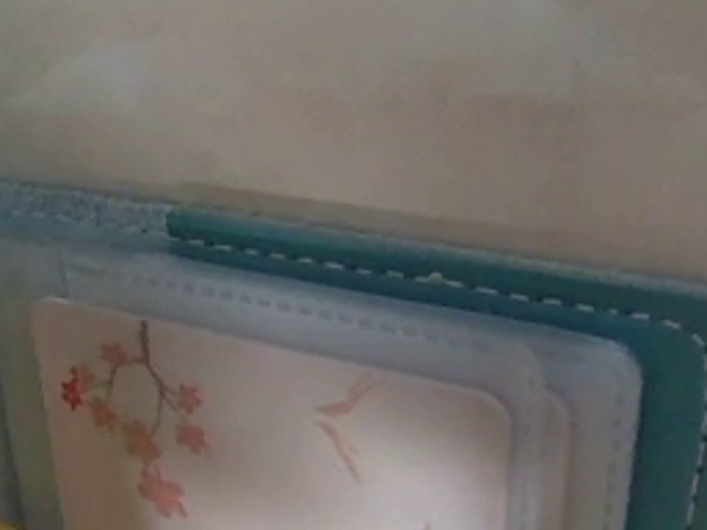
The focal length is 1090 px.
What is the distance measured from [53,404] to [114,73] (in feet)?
0.118

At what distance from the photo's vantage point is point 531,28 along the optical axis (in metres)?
0.091

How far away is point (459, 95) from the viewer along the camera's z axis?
0.314 ft

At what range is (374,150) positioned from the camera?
101mm

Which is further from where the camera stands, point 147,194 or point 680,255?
point 147,194

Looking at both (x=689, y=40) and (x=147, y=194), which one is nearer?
(x=689, y=40)

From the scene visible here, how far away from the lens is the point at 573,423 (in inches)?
3.71

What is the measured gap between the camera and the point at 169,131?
0.362ft

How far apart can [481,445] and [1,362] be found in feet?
0.186

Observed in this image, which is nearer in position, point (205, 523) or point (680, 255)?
point (680, 255)

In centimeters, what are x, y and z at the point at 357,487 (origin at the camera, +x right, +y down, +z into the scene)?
(0.0, 2.2, 10.4)

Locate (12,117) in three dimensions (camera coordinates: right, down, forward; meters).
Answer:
(-0.036, -0.015, 0.119)

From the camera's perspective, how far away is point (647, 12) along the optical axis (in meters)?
0.087

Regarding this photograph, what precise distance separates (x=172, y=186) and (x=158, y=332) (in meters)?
0.015

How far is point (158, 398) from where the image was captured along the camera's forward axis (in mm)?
112

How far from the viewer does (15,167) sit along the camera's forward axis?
0.396ft

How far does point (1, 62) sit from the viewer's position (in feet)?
0.383

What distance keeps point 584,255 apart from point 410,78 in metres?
0.022

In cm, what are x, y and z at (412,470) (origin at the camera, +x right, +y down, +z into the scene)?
(0.6, 1.9, 10.1)

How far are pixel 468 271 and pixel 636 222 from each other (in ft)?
0.051

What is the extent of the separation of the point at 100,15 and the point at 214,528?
5.3cm
